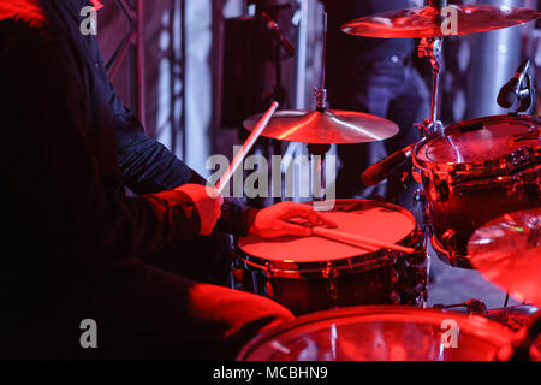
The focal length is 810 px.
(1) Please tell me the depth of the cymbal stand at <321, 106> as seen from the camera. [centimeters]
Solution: Maybe 193.6 cm.
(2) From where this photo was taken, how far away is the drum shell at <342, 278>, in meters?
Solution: 1.486 m or so.
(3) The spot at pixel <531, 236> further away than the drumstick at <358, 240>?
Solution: No
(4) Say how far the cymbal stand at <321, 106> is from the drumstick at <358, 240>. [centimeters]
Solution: Roughly 50.3 cm.
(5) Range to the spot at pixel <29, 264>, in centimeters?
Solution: 121.0 cm from the camera.
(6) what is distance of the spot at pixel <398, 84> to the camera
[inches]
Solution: Roughly 110.5 in from the viewpoint.
